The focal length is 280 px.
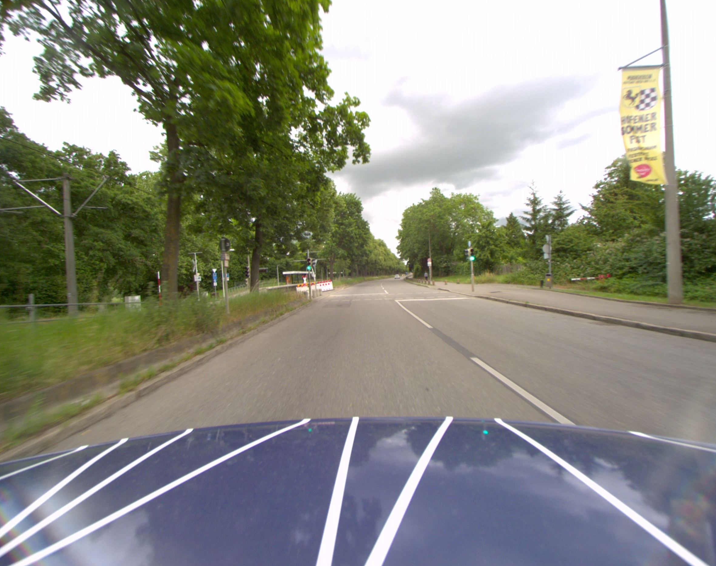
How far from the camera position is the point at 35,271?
17.9 m

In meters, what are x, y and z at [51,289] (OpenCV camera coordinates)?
(-20.67, 0.40, 18.59)

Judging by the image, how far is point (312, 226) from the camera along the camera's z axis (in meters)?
17.6

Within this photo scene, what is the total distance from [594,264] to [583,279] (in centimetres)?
167

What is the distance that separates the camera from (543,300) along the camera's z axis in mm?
13528

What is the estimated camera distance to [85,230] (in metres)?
25.1

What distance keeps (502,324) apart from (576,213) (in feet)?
71.7

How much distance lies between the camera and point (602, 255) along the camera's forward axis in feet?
70.1

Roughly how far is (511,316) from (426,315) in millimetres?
3191

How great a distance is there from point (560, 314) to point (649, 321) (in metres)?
2.25

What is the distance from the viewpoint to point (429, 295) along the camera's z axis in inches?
877

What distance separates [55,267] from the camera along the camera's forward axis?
19493 millimetres

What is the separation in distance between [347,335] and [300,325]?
2526 mm

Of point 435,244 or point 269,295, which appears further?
point 435,244

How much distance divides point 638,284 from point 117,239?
126 ft

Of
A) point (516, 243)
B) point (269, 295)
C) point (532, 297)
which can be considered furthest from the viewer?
point (516, 243)

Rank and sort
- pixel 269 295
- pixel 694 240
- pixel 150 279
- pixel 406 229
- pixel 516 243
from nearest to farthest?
pixel 269 295, pixel 694 240, pixel 150 279, pixel 516 243, pixel 406 229

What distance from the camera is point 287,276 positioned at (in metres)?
59.5

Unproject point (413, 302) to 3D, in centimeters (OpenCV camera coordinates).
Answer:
(342, 120, 1699)

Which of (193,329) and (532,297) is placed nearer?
(193,329)

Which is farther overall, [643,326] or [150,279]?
[150,279]

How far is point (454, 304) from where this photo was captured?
50.6 ft

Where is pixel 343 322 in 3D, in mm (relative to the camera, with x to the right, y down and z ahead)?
(-543, 1456, 10328)
